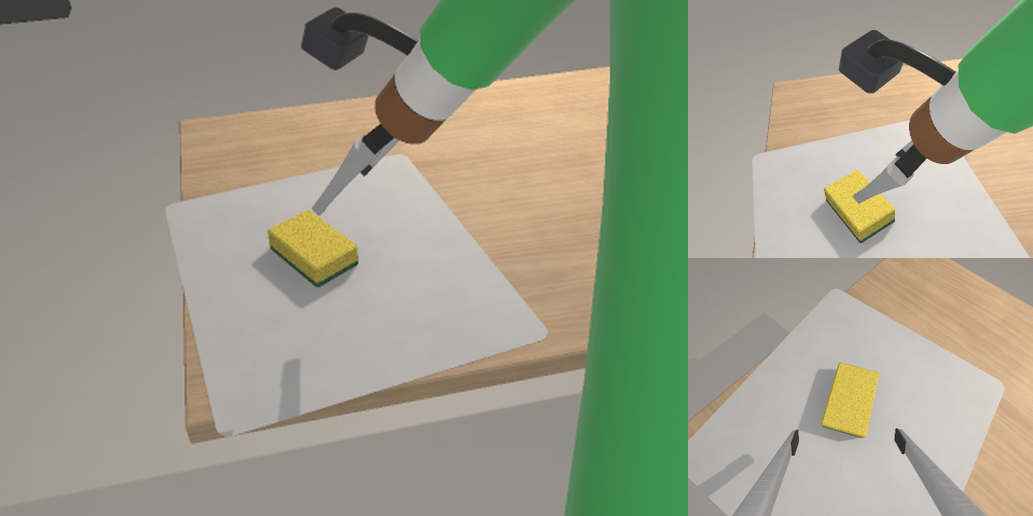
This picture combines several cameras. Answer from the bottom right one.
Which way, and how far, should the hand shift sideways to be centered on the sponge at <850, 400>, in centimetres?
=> Right 1.3 cm
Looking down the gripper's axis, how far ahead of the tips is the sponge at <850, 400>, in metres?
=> 0.101 m
